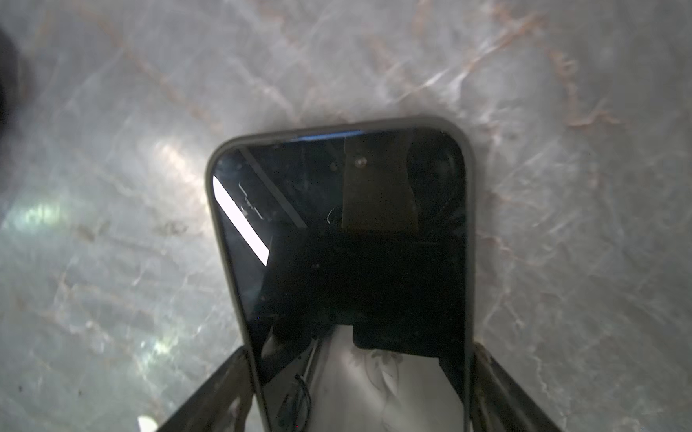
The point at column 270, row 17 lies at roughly 7 centimeters from the camera.
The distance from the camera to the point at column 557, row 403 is 10 centimeters.
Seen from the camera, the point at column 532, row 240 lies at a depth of 8 centimeters.
